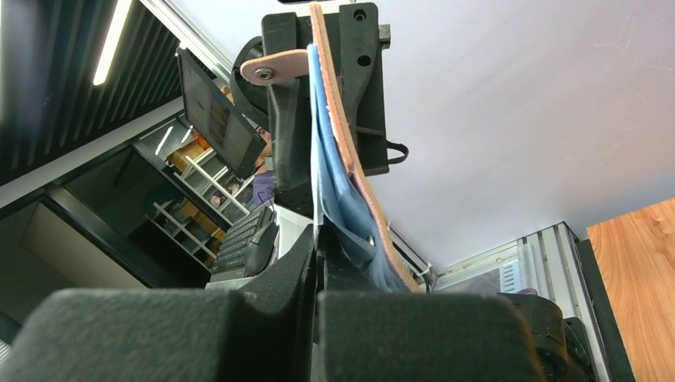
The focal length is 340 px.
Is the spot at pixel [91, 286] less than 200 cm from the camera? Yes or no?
No.
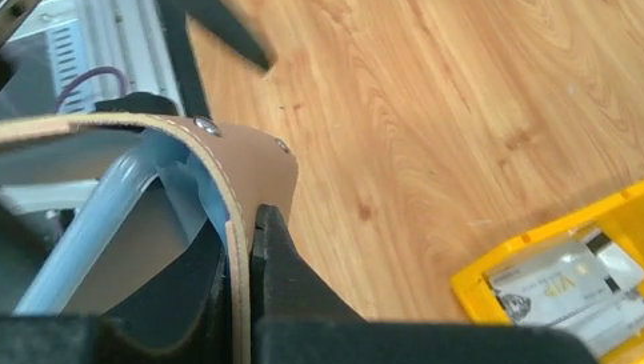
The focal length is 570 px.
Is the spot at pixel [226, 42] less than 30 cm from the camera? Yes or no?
Yes.
